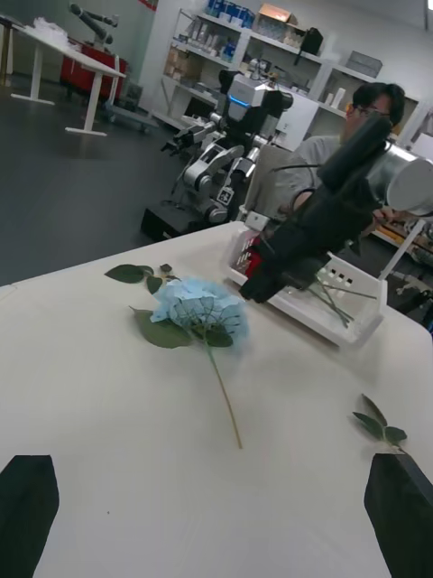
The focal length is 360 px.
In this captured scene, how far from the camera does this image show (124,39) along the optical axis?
5.94 m

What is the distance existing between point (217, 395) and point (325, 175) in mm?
339

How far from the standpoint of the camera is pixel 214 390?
0.53 metres

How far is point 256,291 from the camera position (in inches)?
19.78

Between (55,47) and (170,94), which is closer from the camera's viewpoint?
(55,47)

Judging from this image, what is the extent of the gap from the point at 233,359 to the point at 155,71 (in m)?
7.12

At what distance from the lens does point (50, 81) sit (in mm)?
5589

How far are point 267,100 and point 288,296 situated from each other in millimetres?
1792

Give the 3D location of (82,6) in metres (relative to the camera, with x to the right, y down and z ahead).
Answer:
(-2.016, -4.317, 5.343)

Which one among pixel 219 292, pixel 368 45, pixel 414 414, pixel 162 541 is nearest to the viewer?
pixel 162 541

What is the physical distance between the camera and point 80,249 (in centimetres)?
216.7

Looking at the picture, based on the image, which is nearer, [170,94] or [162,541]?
[162,541]

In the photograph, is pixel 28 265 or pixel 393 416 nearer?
pixel 393 416

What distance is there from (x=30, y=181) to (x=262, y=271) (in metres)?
2.76

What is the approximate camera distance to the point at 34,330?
0.50 meters

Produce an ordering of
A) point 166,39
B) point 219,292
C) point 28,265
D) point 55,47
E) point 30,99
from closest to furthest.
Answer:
point 219,292, point 28,265, point 55,47, point 30,99, point 166,39

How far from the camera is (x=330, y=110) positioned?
18.107 feet

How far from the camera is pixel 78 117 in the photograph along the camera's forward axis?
482.5 centimetres

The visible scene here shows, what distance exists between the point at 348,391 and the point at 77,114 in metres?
5.54

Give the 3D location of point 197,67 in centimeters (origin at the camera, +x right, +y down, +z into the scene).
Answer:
(-30.7, -390.2, 616.2)

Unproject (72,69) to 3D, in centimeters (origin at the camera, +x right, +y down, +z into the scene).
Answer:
(-213.4, -331.2, 526.1)

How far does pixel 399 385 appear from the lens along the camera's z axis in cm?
74.9

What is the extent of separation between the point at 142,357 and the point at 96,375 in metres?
0.08
